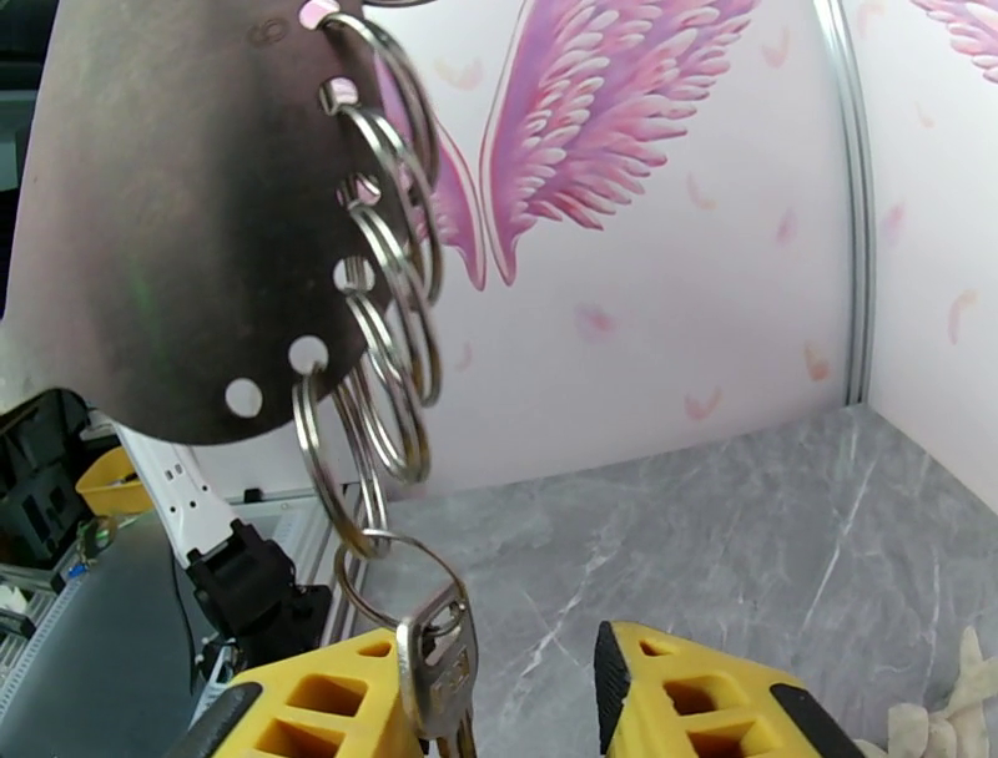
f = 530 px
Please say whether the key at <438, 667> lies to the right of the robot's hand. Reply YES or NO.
NO.

